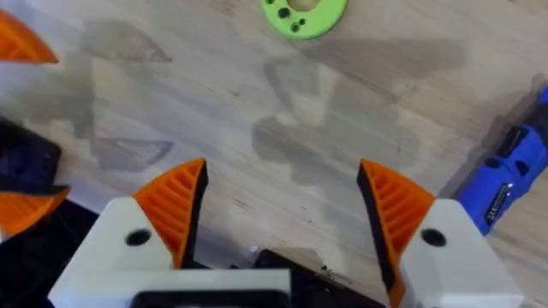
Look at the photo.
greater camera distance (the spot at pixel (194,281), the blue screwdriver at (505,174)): the blue screwdriver at (505,174)
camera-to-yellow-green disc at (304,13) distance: 31.9 cm
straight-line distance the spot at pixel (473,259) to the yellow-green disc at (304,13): 28.0 cm
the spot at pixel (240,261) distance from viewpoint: 43.8 cm
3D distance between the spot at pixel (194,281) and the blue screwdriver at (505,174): 35.2 cm
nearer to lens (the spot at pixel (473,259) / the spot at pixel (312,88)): the spot at pixel (473,259)
